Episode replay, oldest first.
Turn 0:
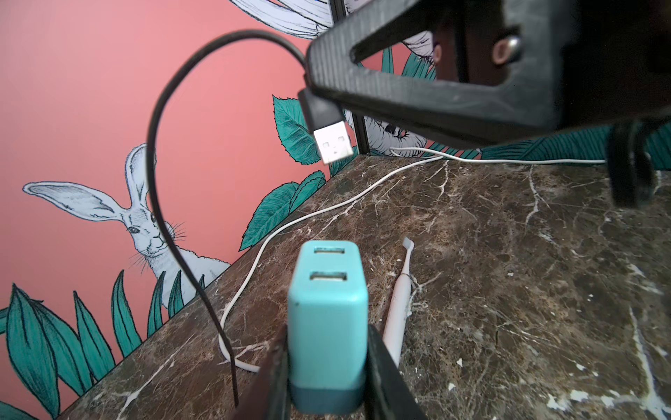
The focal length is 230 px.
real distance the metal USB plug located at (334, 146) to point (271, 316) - 15.0 inches
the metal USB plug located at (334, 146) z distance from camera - 3.4 inches
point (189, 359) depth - 14.7 inches
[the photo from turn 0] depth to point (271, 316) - 15.6 inches
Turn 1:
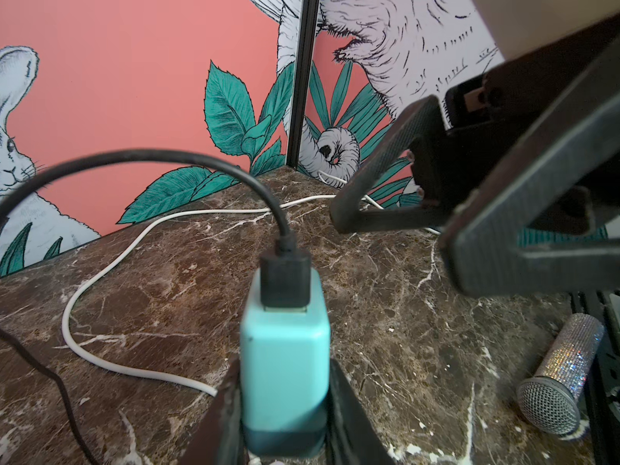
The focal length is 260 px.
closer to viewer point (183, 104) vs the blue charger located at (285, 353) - The blue charger located at (285, 353)
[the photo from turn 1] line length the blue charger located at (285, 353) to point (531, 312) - 22.6 inches
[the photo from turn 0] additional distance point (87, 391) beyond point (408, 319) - 2.0 inches
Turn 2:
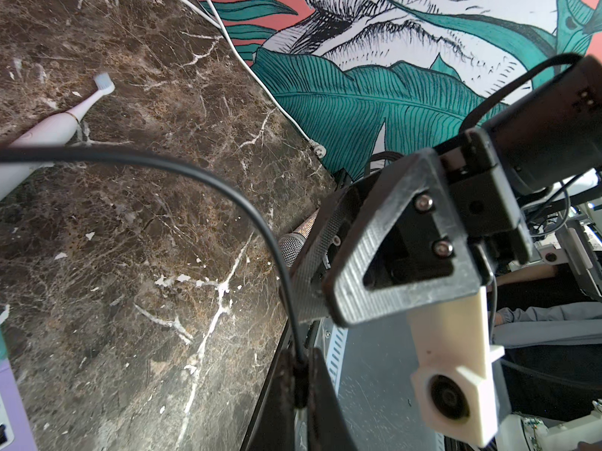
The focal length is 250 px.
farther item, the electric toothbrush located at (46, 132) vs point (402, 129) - Point (402, 129)
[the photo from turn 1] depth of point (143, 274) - 15.8 inches
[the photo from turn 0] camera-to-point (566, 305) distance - 11.3 inches
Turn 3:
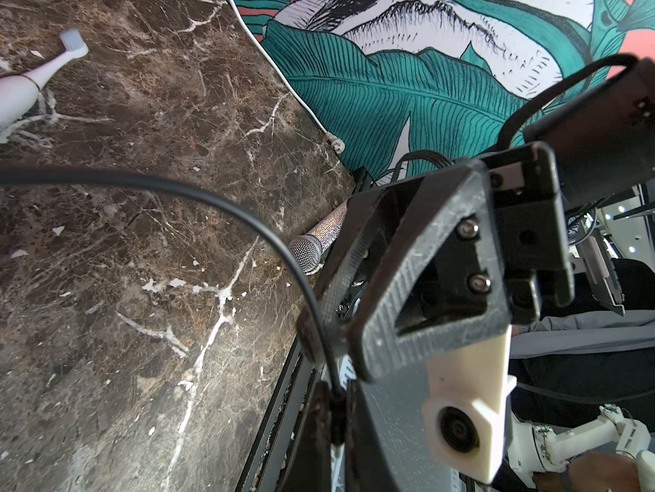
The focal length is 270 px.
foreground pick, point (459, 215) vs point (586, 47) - Point (459, 215)
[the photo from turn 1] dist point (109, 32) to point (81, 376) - 18.3 inches
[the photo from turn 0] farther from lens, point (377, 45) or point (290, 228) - Point (290, 228)
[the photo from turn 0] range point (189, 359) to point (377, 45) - 18.6 inches
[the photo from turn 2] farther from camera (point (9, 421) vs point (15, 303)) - Point (15, 303)
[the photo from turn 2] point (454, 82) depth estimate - 21.0 inches
